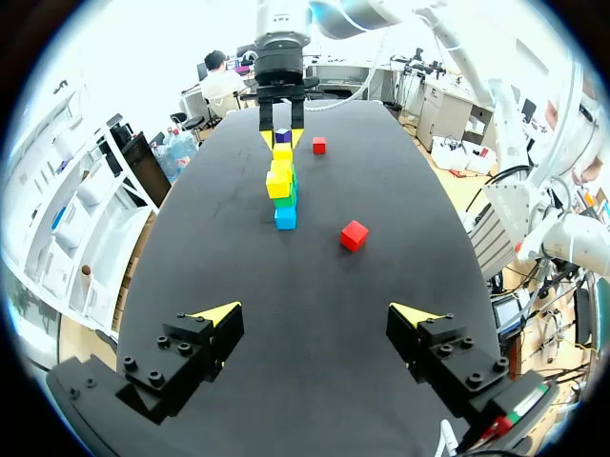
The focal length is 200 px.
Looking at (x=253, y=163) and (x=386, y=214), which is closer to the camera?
(x=386, y=214)

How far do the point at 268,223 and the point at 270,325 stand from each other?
17.6cm

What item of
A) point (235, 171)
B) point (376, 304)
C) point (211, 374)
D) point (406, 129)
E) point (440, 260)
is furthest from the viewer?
point (406, 129)

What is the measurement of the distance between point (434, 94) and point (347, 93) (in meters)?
1.362

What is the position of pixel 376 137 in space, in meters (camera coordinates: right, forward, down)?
(0.183, 0.519, -0.279)

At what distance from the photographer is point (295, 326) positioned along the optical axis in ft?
0.801

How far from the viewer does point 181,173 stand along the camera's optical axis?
18.65 inches

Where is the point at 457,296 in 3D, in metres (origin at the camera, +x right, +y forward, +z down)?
(0.226, 0.245, 0.100)

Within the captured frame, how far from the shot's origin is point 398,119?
2.261 meters

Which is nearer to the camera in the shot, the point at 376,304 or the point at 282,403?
the point at 282,403

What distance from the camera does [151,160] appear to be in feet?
4.360

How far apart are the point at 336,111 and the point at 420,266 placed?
0.624 m

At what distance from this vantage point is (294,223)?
0.327 metres

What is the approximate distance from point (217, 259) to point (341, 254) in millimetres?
204

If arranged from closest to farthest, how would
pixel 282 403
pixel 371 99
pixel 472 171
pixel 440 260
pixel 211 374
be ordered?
pixel 211 374, pixel 282 403, pixel 440 260, pixel 472 171, pixel 371 99

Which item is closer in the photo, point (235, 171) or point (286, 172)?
point (286, 172)

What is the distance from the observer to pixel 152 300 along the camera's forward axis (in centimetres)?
26.0

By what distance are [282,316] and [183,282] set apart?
18.5 centimetres

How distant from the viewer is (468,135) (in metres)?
1.650

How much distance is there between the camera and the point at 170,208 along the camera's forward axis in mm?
389

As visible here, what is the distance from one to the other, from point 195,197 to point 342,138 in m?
0.413

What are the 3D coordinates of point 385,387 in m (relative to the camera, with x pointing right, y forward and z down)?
(0.090, 0.185, 0.194)

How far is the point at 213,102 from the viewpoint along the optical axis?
1.597 m
